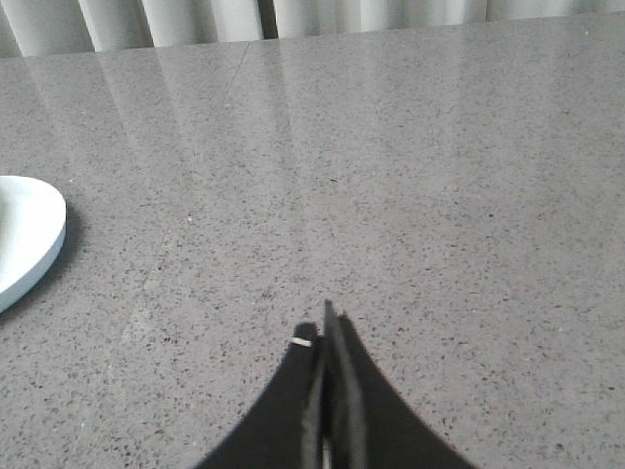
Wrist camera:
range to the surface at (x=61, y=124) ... 56.6 centimeters
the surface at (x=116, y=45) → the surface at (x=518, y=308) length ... 67.2 centimeters
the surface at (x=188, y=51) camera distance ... 71.5 centimeters
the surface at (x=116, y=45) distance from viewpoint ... 75.2 centimeters
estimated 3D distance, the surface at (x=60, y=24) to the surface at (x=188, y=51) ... 19.7 centimeters
